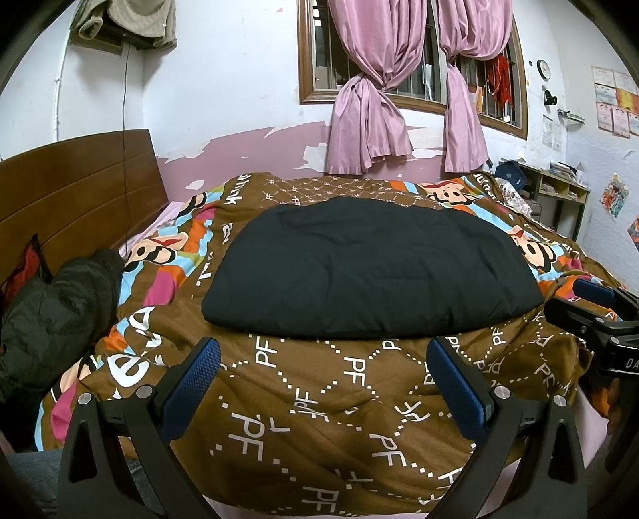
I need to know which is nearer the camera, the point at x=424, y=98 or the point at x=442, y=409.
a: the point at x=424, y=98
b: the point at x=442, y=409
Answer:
b: the point at x=442, y=409
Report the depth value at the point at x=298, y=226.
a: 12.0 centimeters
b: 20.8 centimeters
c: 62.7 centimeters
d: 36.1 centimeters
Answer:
d: 36.1 centimeters
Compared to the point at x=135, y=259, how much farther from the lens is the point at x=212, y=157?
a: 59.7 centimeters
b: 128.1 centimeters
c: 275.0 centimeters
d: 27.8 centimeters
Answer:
a: 59.7 centimeters
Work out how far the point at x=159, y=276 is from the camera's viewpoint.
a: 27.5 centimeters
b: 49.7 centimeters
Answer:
b: 49.7 centimeters
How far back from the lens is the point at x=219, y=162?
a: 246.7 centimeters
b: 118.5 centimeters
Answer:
b: 118.5 centimeters
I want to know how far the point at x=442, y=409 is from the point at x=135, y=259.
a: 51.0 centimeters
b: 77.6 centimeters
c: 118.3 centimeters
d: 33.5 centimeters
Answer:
b: 77.6 centimeters
